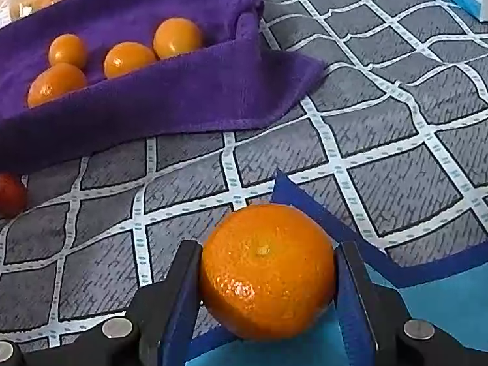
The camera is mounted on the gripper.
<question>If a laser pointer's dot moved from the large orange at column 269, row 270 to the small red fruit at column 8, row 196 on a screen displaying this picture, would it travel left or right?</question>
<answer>left</answer>
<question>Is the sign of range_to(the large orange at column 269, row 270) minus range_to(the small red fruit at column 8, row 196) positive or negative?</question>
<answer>negative</answer>
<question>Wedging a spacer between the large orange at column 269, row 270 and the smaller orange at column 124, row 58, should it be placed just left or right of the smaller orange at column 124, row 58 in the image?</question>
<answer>right</answer>
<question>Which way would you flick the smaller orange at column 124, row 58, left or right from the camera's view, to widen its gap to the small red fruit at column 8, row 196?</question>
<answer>right</answer>
